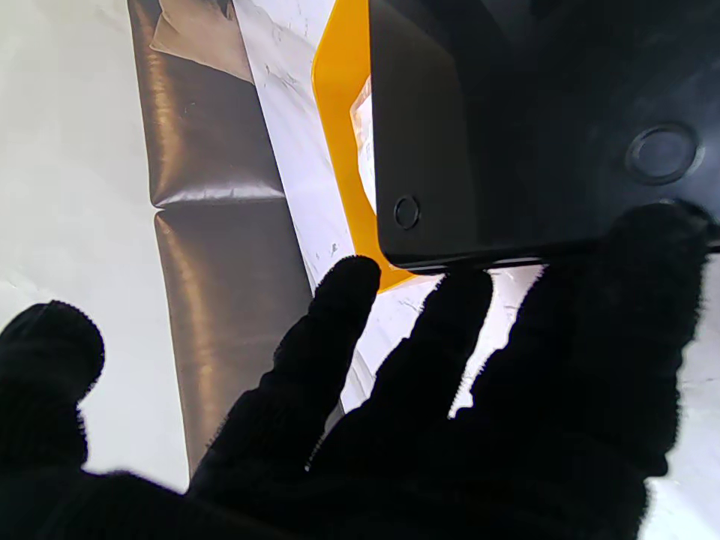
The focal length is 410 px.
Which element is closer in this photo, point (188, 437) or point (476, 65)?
point (476, 65)

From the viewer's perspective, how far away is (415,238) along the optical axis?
0.401 ft

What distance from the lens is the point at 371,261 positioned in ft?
0.42

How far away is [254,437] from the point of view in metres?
0.08

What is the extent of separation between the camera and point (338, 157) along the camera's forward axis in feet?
0.88

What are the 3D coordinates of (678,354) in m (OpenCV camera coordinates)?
(0.049, 0.013, 0.069)

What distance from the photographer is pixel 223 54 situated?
2.106 feet

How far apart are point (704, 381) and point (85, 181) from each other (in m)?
0.58

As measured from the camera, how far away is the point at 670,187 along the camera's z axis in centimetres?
8.1

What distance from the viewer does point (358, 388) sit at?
45.3 centimetres

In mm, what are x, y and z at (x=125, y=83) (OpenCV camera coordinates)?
(-329, -262, 545)

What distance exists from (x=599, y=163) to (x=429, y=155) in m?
0.04

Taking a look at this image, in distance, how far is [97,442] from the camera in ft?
1.29

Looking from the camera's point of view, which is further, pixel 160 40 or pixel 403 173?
pixel 160 40

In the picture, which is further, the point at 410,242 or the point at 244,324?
the point at 244,324

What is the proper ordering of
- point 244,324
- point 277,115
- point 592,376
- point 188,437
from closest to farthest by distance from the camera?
point 592,376, point 188,437, point 244,324, point 277,115

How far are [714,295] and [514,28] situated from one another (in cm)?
12.1

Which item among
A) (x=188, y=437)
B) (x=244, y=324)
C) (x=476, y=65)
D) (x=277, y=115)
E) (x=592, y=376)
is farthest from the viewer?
(x=277, y=115)

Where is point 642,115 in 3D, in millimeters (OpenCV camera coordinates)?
(53, -29, 84)

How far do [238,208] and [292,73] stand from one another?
18.4 centimetres

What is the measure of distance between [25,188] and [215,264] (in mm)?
234

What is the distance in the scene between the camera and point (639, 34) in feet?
0.27

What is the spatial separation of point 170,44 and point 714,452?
0.74 metres
